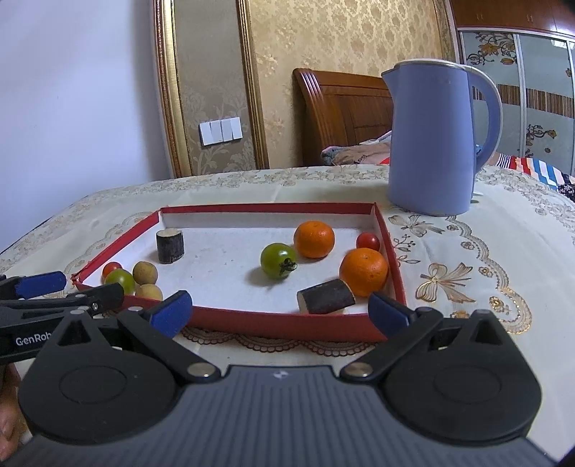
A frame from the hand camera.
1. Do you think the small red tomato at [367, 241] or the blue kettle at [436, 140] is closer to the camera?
The small red tomato.
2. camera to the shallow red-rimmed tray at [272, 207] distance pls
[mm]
350 mm from the camera.
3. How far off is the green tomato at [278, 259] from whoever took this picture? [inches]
The camera is 9.6 in from the green tomato at [278, 259].
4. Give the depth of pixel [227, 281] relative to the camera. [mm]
The depth is 262 mm.
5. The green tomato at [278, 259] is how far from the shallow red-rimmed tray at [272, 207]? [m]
Looks like 0.121 m.
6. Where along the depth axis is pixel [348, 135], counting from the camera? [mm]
Its depth is about 1272 mm.
